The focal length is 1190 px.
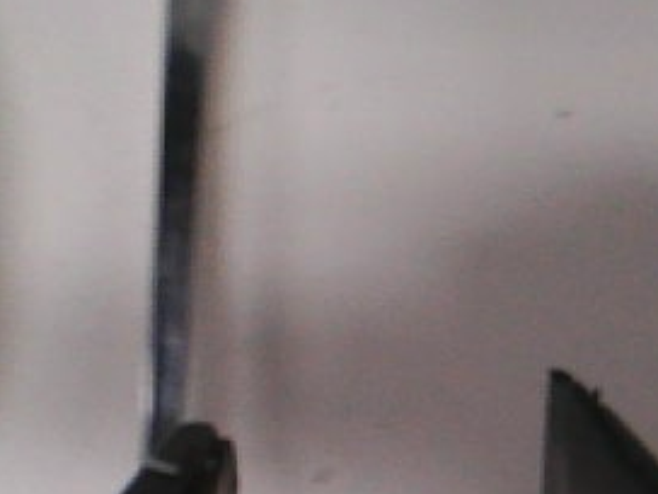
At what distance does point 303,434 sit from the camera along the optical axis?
186 millimetres

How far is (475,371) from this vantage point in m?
0.184

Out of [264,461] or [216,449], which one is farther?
[264,461]

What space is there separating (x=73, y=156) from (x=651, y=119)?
0.292 ft

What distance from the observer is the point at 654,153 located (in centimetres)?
18.0

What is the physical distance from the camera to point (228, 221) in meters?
0.185

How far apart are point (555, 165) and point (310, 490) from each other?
2.46 inches

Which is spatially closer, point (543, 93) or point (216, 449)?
point (216, 449)

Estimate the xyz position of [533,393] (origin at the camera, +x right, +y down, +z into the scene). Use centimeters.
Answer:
(3.1, 2.2, 18.3)

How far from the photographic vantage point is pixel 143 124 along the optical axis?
18.4 centimetres

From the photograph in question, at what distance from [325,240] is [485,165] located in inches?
1.07

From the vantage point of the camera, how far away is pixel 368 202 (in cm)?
18.3

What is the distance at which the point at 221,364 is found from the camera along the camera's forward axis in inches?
7.31

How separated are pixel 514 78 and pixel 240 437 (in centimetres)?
6.9

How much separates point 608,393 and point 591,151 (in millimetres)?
37

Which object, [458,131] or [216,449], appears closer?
[216,449]

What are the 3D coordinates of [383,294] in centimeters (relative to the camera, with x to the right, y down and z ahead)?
(0.8, 0.7, 18.4)

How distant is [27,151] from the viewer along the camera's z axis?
186 millimetres

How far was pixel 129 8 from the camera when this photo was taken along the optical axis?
0.184 meters

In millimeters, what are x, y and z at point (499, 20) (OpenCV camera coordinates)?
(26, -35, 180)

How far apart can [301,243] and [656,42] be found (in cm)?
6.3
